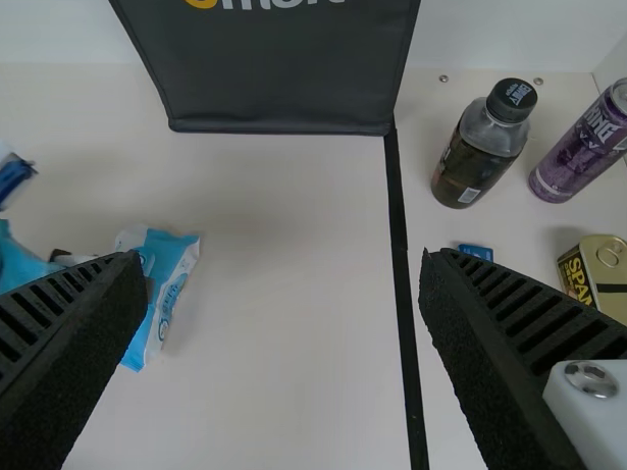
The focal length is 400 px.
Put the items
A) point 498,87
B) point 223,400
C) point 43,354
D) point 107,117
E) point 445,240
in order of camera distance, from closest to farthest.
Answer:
point 43,354 < point 498,87 < point 223,400 < point 445,240 < point 107,117

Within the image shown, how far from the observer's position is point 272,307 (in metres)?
0.442

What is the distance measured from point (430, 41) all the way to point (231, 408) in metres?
0.537

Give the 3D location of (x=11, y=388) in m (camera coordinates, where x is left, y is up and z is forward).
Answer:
(0.049, -0.025, 0.064)

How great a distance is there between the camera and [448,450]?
0.385m

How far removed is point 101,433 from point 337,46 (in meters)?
0.459

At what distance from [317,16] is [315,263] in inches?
10.15

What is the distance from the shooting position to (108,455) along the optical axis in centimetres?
37.8

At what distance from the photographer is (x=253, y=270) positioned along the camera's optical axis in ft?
1.507

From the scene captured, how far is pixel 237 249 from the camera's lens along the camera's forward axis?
47.0 centimetres

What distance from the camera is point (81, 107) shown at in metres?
0.557

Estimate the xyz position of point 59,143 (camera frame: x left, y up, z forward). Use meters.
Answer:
(0.340, 0.123, 0.530)

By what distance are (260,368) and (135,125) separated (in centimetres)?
36.9

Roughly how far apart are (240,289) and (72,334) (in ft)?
1.237

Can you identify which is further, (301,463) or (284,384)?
(284,384)

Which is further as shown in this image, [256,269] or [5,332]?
[256,269]

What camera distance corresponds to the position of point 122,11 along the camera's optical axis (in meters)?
0.382

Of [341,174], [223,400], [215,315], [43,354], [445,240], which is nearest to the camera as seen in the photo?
[43,354]

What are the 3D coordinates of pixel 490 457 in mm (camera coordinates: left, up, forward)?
(-32, -41, 72)

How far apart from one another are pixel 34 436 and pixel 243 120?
50.1 centimetres

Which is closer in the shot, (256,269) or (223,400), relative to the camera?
(223,400)

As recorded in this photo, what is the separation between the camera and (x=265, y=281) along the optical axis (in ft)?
1.490

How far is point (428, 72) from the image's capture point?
0.600 meters
